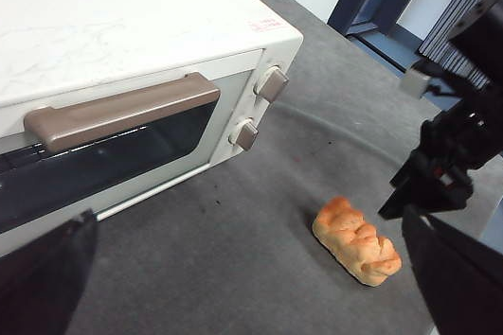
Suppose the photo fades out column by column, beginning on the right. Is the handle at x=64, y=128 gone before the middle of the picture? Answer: no
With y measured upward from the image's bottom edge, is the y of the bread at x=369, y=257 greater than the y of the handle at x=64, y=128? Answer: no
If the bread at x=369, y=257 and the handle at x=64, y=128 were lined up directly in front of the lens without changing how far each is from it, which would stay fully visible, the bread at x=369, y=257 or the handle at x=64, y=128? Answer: the handle
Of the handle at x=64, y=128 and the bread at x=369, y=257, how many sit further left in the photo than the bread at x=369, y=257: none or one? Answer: one
